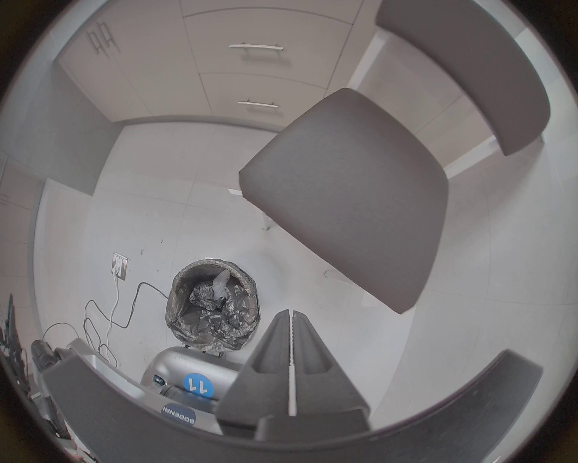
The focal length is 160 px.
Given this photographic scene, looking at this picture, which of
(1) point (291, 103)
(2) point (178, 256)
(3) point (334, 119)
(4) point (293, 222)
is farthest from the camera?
(2) point (178, 256)

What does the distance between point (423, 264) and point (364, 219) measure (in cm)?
14.7

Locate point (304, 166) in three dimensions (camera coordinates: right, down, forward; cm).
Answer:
(2.2, -9.2, 21.3)

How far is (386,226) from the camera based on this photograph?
217 millimetres

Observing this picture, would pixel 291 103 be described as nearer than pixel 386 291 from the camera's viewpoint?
No

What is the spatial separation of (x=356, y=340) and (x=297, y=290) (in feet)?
1.351

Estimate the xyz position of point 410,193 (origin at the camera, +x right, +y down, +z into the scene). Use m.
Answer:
(0.223, -0.070, 0.238)

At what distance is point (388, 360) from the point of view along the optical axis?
63.7 centimetres

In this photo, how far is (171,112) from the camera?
524mm

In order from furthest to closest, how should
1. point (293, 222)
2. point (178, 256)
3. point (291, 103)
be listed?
1. point (178, 256)
2. point (291, 103)
3. point (293, 222)

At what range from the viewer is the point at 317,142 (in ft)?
0.736

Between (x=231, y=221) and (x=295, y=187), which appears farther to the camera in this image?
(x=231, y=221)

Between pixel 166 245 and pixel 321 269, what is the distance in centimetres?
69.0

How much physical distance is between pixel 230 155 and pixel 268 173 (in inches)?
23.28

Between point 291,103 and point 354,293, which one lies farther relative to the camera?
point 354,293

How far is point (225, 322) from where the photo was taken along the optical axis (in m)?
0.342

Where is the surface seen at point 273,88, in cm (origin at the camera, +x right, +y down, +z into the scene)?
(-5.4, -49.1, 41.7)

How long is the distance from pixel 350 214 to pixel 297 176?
9.1 centimetres

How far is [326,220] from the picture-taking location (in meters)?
0.204

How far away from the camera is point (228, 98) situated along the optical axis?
46.8cm

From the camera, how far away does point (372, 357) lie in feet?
2.066

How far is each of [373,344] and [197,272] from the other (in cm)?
87.8

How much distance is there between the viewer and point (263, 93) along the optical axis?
443mm
